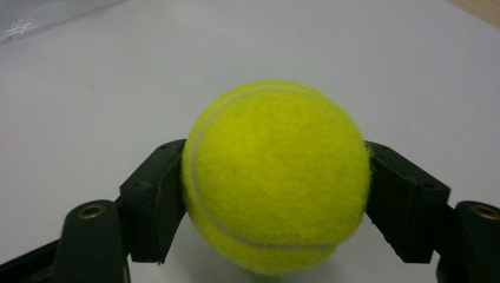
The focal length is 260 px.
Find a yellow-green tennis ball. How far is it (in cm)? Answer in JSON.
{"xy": [276, 163], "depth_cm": 7.0}
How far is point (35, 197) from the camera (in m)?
0.135
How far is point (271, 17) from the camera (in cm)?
21.5
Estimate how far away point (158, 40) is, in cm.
19.5
